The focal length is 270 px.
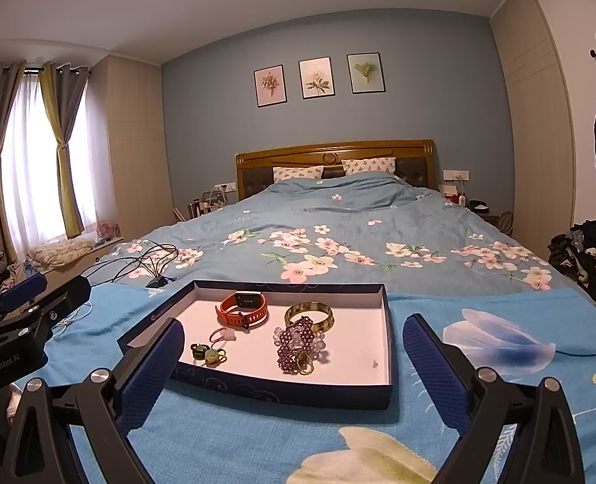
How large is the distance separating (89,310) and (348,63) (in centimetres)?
249.8

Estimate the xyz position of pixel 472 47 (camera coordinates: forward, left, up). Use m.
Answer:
(1.586, -1.608, 1.785)

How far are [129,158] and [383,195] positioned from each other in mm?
2347

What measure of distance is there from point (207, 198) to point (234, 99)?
3.487ft

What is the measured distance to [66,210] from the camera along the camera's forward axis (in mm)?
1795

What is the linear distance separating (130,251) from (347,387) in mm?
1164

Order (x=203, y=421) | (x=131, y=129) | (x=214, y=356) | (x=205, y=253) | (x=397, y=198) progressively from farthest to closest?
1. (x=131, y=129)
2. (x=397, y=198)
3. (x=205, y=253)
4. (x=214, y=356)
5. (x=203, y=421)

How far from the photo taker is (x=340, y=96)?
210.9cm

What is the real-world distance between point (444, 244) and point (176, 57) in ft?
10.63

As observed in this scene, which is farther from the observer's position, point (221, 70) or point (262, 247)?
point (221, 70)

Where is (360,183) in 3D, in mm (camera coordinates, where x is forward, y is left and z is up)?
(1897, -454, 423)

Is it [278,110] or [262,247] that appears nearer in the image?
[262,247]

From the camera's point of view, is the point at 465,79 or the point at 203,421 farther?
the point at 465,79

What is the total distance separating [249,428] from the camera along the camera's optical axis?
18.2cm

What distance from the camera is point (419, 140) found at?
2.00 m

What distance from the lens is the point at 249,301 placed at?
0.37 meters

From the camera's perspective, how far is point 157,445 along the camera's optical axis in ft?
0.50

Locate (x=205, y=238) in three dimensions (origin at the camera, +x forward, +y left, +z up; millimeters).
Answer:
(1167, 416, 17)

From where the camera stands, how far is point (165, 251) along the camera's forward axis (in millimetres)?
1053

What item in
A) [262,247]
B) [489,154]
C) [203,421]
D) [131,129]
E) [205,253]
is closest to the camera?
[203,421]

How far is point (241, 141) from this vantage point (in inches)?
97.34

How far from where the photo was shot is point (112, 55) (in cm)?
171.0

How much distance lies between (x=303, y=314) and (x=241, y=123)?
2.48m
